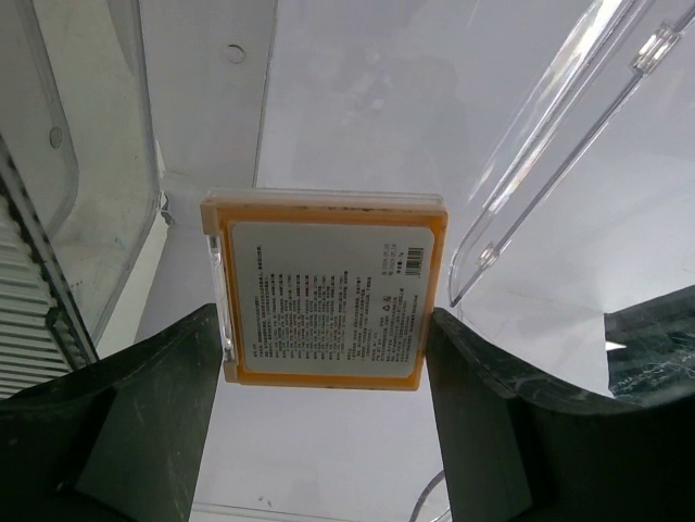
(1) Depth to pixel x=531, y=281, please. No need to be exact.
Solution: About 87 centimeters.
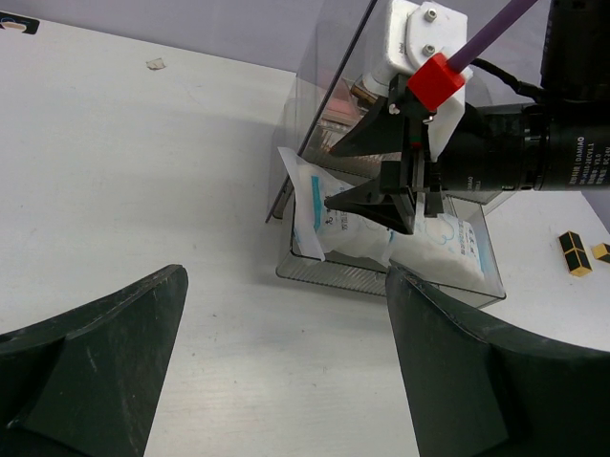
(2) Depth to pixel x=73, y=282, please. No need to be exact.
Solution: About 35 centimeters.
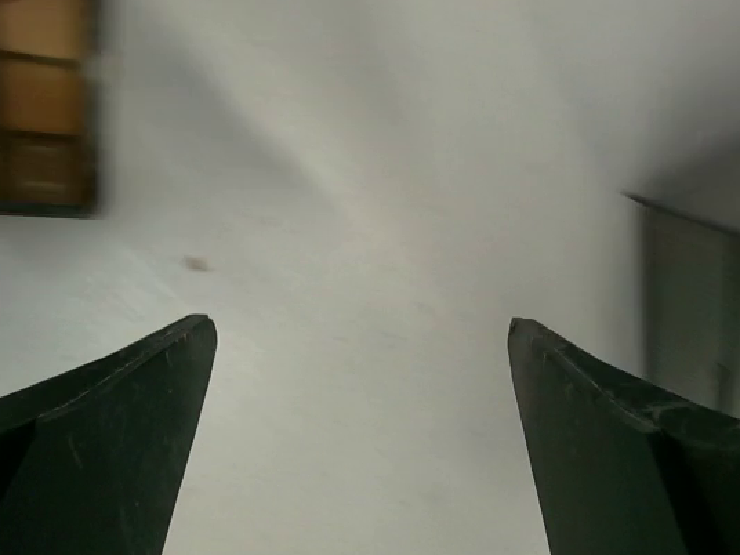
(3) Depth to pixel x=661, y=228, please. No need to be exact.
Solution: About 29 centimeters.
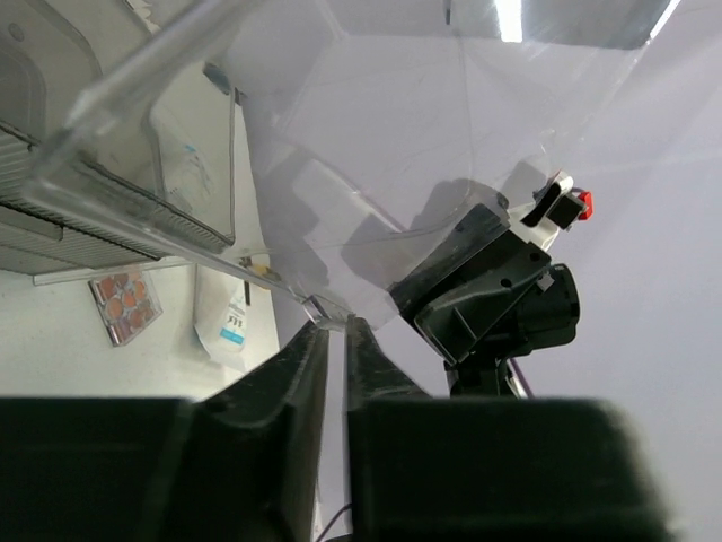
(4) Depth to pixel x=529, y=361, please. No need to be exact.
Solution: About 83 centimeters.
